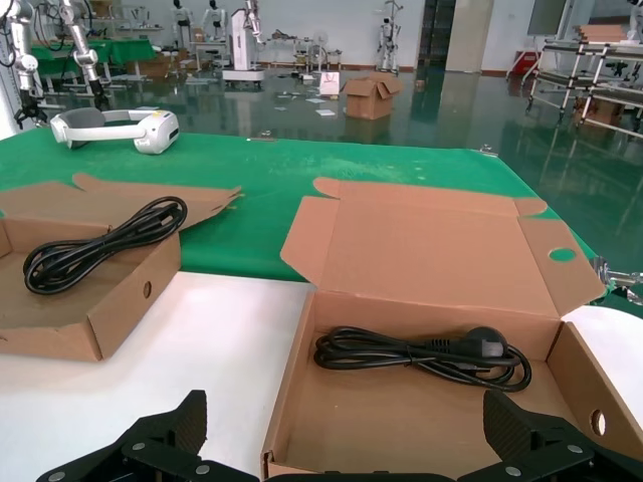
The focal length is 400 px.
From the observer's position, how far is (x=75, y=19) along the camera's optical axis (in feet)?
7.448

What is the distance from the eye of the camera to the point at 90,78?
2412mm

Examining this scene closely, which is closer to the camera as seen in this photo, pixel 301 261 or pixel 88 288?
pixel 301 261

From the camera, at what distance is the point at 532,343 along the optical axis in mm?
372

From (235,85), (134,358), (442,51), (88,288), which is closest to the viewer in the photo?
(134,358)

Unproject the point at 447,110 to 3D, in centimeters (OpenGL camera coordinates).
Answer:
(141.7, 150.3, -446.9)

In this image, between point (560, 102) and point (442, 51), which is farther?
point (442, 51)

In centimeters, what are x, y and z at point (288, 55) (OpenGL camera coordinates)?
(-55.4, 300.9, -629.9)

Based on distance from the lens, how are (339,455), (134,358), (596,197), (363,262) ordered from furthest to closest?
(596,197), (363,262), (134,358), (339,455)

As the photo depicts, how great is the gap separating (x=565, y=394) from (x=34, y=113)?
8.667ft

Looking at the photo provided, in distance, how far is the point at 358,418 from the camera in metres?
0.325

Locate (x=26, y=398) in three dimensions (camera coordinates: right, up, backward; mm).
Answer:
(-251, -132, -329)

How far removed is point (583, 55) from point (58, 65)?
585.0cm

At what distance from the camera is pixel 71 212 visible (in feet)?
1.788

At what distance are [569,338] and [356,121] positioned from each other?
3.956 m

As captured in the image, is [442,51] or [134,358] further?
[442,51]

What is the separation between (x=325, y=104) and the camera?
4652mm

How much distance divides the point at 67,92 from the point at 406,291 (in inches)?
231.97

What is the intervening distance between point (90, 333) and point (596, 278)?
1.561ft

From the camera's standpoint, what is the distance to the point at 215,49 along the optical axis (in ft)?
21.699

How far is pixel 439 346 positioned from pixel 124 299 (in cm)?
30.8

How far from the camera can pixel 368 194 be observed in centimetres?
53.6

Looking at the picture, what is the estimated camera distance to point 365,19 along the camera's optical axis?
5.991 metres
